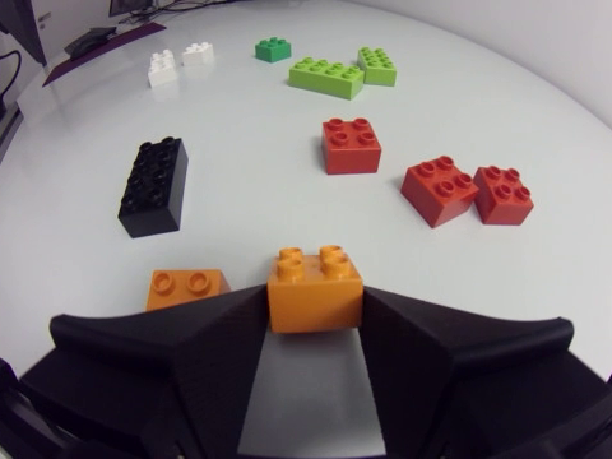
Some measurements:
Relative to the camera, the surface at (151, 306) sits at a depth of 10.1 centimetres.
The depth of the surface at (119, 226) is 15.0 centimetres.
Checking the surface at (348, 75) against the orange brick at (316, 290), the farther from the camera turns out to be the surface at (348, 75).
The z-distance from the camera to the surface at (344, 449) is 8.5 centimetres.
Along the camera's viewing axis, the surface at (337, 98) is 23.6 centimetres out.
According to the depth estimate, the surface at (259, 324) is 9.1 centimetres from the camera.
